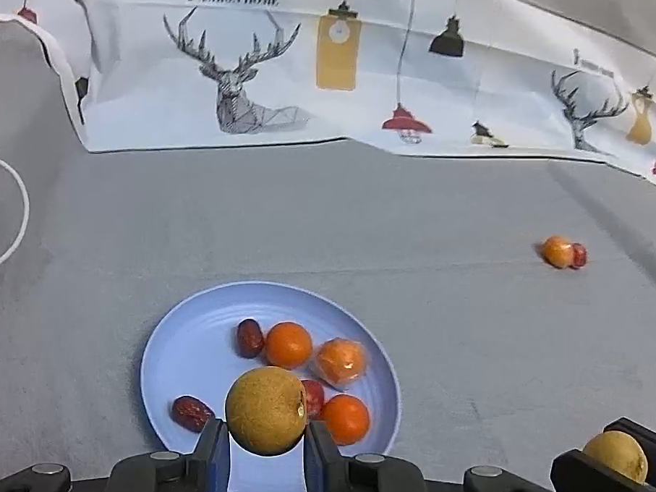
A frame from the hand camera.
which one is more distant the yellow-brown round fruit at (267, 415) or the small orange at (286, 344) small orange
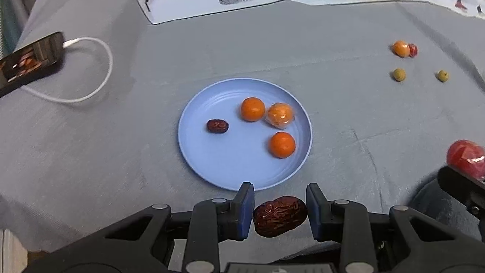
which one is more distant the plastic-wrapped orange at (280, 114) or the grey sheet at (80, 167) plastic-wrapped orange
